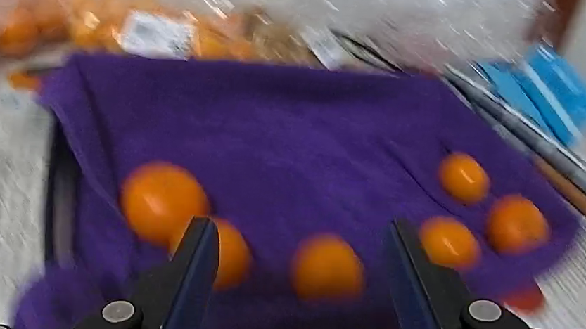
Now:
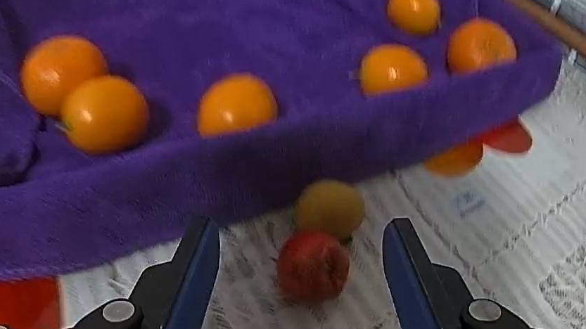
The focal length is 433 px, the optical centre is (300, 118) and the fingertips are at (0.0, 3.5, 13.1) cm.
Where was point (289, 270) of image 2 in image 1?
out of view
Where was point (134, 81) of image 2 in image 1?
[230, 221]
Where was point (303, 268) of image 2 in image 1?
out of view
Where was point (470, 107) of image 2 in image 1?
[506, 280]
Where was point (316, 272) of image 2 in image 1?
out of view
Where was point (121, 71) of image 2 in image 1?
[217, 208]
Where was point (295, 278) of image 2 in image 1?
out of view
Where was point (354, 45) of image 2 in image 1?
[411, 209]
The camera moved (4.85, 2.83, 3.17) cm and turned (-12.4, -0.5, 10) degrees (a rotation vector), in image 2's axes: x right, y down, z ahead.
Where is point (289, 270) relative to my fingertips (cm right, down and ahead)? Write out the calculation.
In image 1: out of view, so can't triangulate
Depth by eye ≈ 13.1 cm
Right of the camera ≈ -0.4 cm
Down from the camera ≈ 4.8 cm
From the fingertips = (right, down, depth) − fingertips = (-0.4, 4.8, 13.1) − (0.0, 3.5, 13.1) = (-0.4, 1.3, 0.0) cm
Between the fingers? maybe
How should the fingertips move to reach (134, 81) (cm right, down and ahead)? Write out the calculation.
In image 1: (230, 221)
Lens distortion: small
With the camera's turn undone = (230, 221) rotated by (12.4, 0.5, -10) degrees = (246, 136)
Disparity in x = 246 − 134 = 112 px
Pixels from centre = 246 − 300 = -54 px
Depth = (focal length × move right − pixels from centre × move ahead) / disparity = (433 × 4.85 − (-54) × 3.17) / 112 = (2100.05 − (-171.18)) / 112 = 2271.23 / 112 = 20.3 cm
Right of the camera ≈ -8.3 cm
Down from the camera ≈ -1.8 cm
From the fingertips = (right, down, depth) − fingertips = (-8.3, -1.8, 20.3) − (0.0, 3.5, 13.1) = (-8.3, -5.3, 7.2) cm
Between the fingers? no
